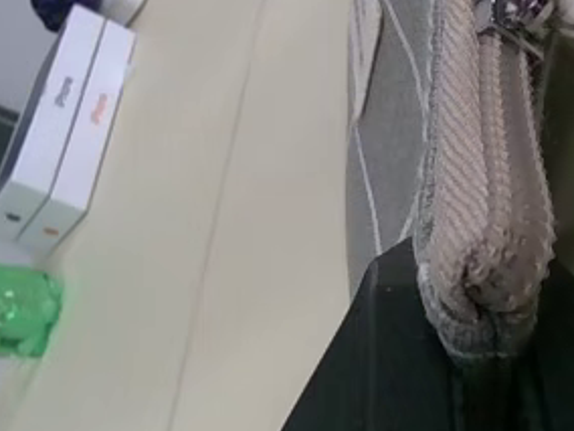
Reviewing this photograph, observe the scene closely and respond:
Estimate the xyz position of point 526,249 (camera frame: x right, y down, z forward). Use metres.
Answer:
(0.019, 0.003, 0.063)

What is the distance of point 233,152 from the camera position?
1.163 feet

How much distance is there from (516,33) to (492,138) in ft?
0.04

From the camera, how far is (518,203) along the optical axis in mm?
64

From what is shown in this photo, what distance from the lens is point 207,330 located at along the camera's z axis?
1.016 ft

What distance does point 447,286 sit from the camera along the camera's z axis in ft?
0.21

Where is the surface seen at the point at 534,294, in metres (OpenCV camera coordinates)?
(0.021, 0.007, 0.065)

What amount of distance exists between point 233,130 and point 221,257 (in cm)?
6.9

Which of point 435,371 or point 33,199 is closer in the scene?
point 435,371

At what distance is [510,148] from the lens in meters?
0.07

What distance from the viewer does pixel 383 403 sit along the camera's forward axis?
0.06 meters

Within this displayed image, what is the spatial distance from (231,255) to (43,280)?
9.99 inches

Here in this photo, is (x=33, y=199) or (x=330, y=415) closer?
(x=330, y=415)

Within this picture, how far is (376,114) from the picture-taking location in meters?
0.14

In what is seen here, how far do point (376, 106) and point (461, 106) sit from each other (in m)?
0.07

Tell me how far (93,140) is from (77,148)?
13 mm

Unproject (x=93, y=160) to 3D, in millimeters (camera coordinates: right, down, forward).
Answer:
(-132, -38, 571)

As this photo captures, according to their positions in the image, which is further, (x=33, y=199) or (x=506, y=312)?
(x=33, y=199)

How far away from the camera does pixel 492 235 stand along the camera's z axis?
6.2 centimetres

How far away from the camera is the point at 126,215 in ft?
1.55

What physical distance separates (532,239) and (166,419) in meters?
0.27
